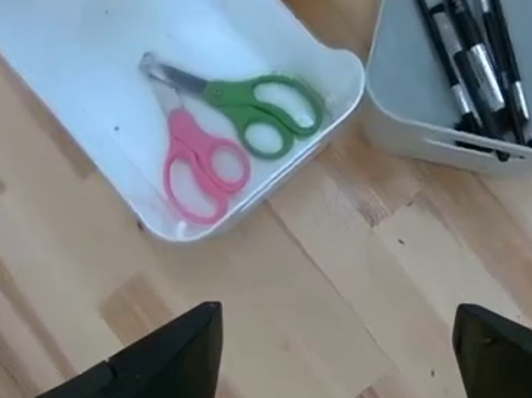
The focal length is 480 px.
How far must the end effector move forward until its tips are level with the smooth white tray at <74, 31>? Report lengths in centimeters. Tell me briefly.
Looks like 26.1 cm.
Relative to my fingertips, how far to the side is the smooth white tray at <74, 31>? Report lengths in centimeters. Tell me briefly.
That's 16.2 cm to the left.
